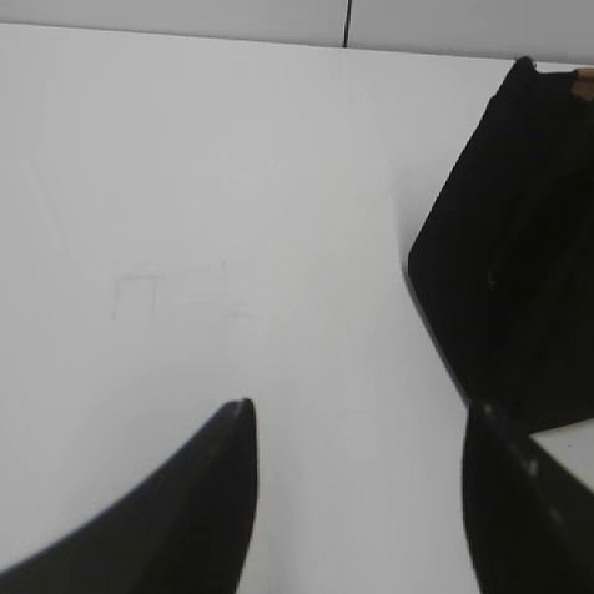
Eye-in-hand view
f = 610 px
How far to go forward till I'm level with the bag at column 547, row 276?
21.6 centimeters more.
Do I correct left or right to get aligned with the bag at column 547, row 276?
right
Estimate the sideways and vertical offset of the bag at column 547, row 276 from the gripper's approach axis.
You'd move 10.4 centimeters to the right and 4.3 centimeters down.
